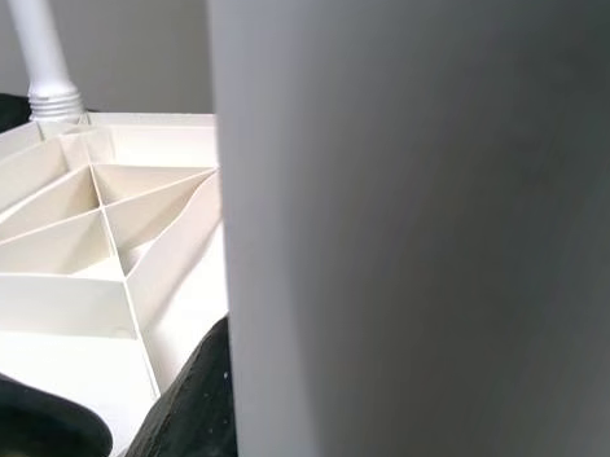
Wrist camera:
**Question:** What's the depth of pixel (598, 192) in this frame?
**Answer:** 4.8 centimetres

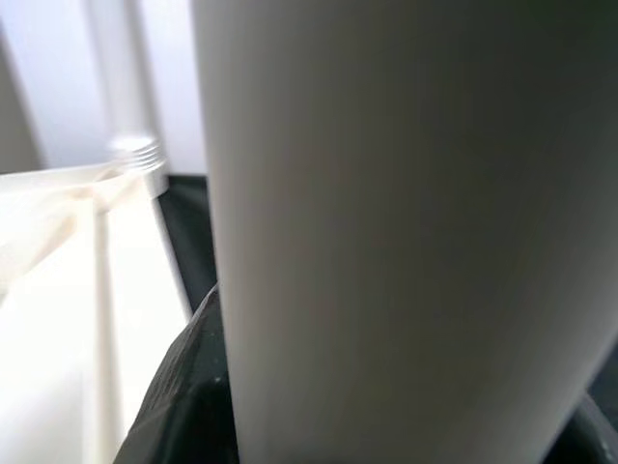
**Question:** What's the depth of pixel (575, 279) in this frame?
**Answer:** 5.4 centimetres

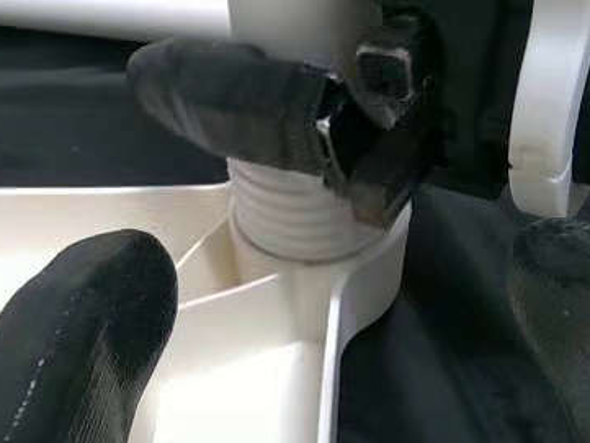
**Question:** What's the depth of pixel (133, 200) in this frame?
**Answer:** 22.2 centimetres

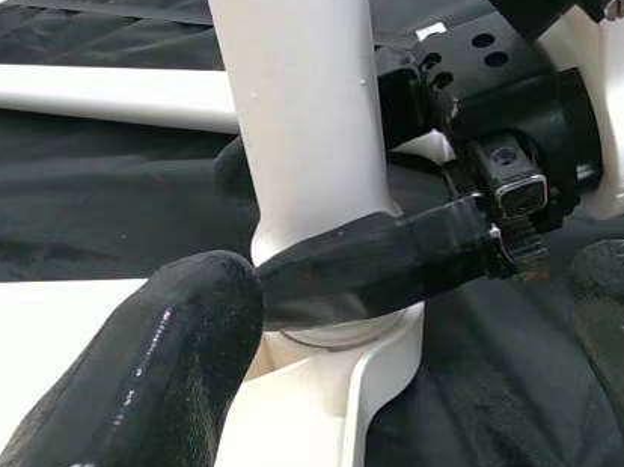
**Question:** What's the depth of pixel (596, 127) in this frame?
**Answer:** 15.6 centimetres

